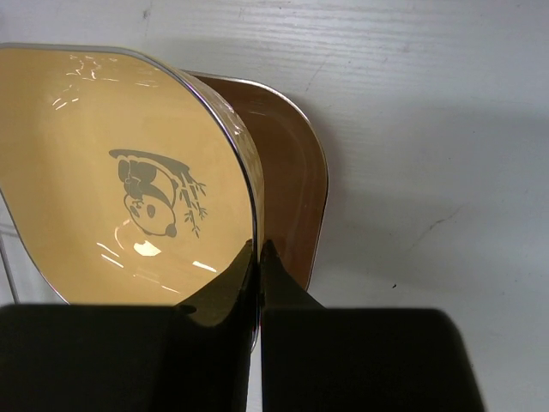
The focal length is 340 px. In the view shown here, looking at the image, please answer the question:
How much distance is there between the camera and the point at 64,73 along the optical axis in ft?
0.54

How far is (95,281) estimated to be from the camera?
0.645 ft

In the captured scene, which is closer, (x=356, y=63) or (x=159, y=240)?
(x=356, y=63)

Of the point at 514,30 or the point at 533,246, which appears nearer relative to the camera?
the point at 514,30

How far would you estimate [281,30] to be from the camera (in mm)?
177

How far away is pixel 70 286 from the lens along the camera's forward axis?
0.19m

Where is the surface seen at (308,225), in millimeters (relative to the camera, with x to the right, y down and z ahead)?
(21, 9, 208)

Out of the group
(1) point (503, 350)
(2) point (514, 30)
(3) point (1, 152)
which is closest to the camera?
(2) point (514, 30)

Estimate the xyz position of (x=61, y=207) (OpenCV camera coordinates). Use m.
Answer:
(-0.124, -0.002, 0.194)

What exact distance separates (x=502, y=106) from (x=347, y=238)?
10.3 cm

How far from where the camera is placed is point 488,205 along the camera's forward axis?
0.17m

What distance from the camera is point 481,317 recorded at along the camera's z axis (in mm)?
195

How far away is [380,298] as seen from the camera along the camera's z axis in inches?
8.32

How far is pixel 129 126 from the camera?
0.564 ft

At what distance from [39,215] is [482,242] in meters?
0.25

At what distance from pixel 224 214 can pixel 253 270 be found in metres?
0.07

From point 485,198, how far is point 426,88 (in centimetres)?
6.5
